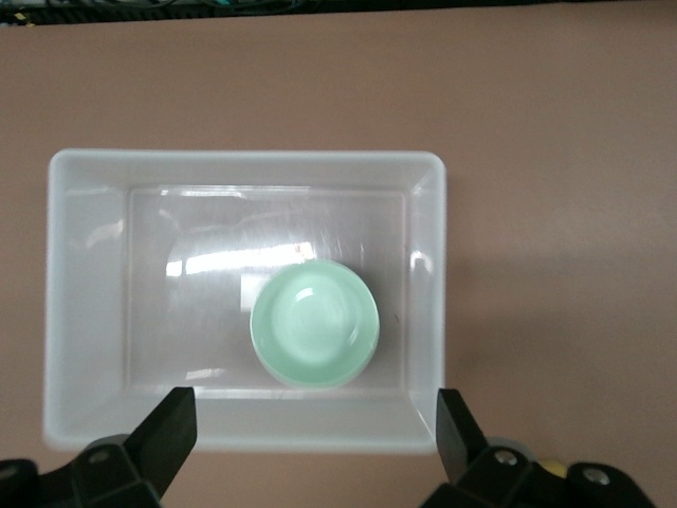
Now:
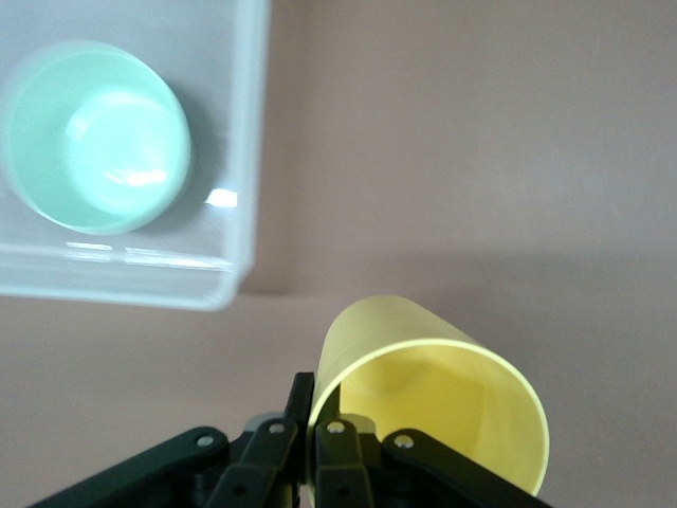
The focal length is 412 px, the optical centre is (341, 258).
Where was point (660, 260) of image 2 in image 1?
out of view
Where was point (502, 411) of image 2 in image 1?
out of view
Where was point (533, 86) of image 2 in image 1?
[603, 247]
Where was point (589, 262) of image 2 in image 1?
[659, 373]
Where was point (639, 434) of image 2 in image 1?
out of view
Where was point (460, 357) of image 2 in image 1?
hidden
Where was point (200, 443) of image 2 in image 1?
on the gripper
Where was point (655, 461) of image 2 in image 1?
out of view
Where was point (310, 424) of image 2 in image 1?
on the gripper
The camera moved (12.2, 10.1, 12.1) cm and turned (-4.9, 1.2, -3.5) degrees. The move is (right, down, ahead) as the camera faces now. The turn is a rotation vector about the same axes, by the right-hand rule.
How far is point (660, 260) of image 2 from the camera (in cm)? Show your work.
Same point in image 1: out of view, so can't triangulate
Depth ≈ 32.9 cm
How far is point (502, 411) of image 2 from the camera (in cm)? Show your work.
Same point in image 1: out of view, so can't triangulate
Depth ≈ 16.3 cm
